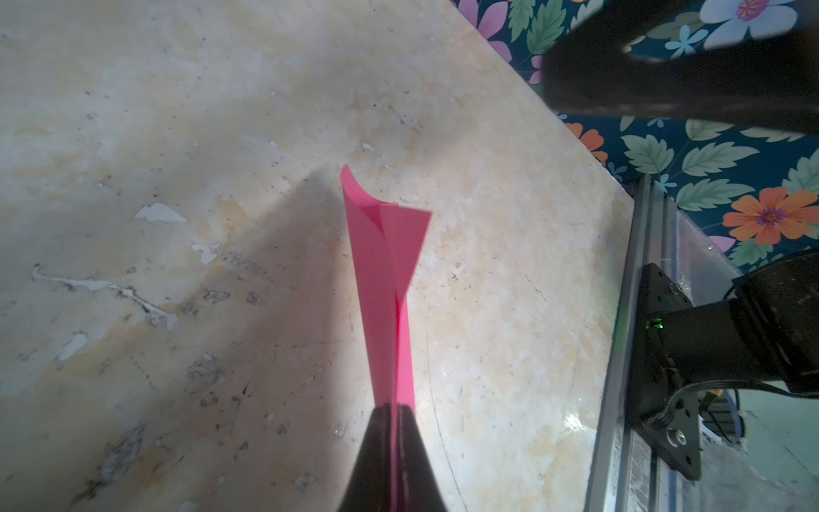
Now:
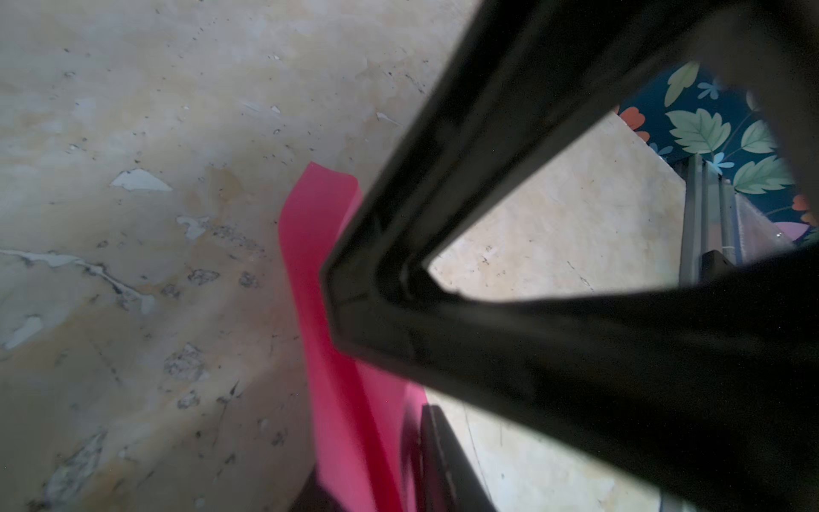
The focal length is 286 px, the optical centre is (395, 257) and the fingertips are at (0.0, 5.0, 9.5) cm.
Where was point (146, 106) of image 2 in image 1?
[161, 143]
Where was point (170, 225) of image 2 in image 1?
[187, 252]
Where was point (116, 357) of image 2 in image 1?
[149, 365]
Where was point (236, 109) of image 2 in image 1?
[238, 144]
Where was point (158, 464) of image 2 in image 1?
[187, 451]
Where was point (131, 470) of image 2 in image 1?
[166, 455]
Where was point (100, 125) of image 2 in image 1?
[122, 163]
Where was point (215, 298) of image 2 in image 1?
[226, 314]
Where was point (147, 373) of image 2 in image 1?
[174, 378]
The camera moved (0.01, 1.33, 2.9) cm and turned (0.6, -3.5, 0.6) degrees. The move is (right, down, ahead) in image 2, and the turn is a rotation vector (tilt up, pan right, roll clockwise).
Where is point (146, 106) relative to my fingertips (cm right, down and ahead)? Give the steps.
In image 1: (161, 143)
Lens distortion: small
Without the rotation = (161, 143) rotated by (-0.6, 3.5, -0.6) degrees = (189, 154)
Disparity in y = 154 − 106 = 48 px
Pixels from centre = 154 − 257 = -103 px
Depth = (focal length × move down − pixels from centre × move ahead) / disparity = (286 × 1.33 − (-103) × 2.9) / 48 = (380.38 − (-298.7)) / 48 = 679.08 / 48 = 14.1 cm
Right of the camera ≈ -12.3 cm
Down from the camera ≈ -7.0 cm
Offset = (right, down, depth) − fingertips = (-12.3, -7.0, 14.1) − (0.0, 5.0, 9.5) = (-12.3, -12.0, 4.6) cm
Is that point where the fingertips would close? no
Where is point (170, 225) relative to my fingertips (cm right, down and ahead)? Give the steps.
In image 1: (187, 252)
Lens distortion: small
Without the rotation = (187, 252) rotated by (-0.6, 3.5, -0.6) degrees = (213, 257)
Disparity in x = 213 − 170 = 43 px
Pixels from centre = 213 − 395 = -182 px
Depth = (focal length × move right − pixels from centre × move ahead) / disparity = (286 × 0.01 − (-182) × 2.9) / 43 = (2.86 − (-527.8)) / 43 = 530.66 / 43 = 12.3 cm
Right of the camera = (x − centre x) × depth / focal length = (170 − 395) × 12.3 / 286 = -9.7 cm
Down from the camera = (y − centre y) × depth / focal length = (225 − 257) × 12.3 / 286 = -1.4 cm
Offset = (right, down, depth) − fingertips = (-9.7, -1.4, 12.3) − (0.0, 5.0, 9.5) = (-9.7, -6.4, 2.8) cm
Is that point where the fingertips would close? no
